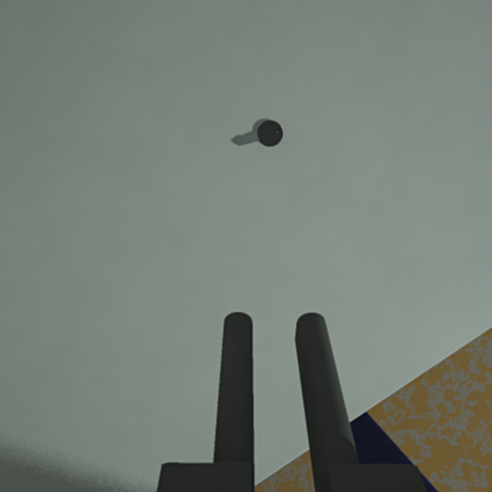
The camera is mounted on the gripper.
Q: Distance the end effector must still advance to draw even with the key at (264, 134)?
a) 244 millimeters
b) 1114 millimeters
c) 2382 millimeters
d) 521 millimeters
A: a
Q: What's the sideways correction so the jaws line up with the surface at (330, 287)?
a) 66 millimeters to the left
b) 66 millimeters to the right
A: b
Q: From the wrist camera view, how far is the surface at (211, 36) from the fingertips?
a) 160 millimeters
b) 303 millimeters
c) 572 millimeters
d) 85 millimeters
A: b
